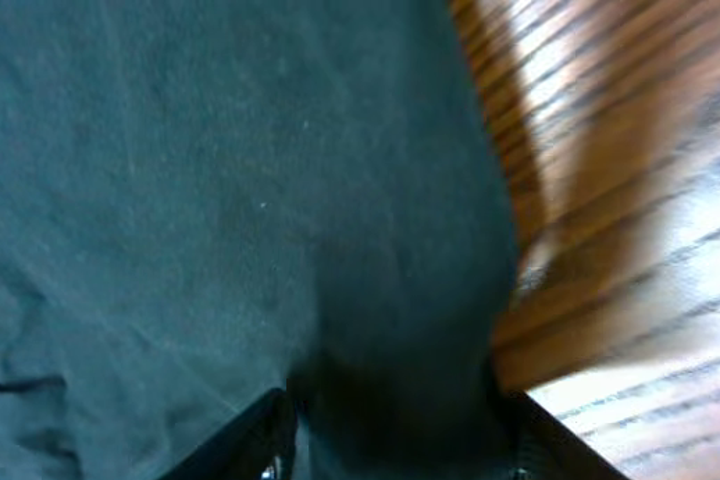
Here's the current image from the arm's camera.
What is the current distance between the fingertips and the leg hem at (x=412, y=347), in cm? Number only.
1.6
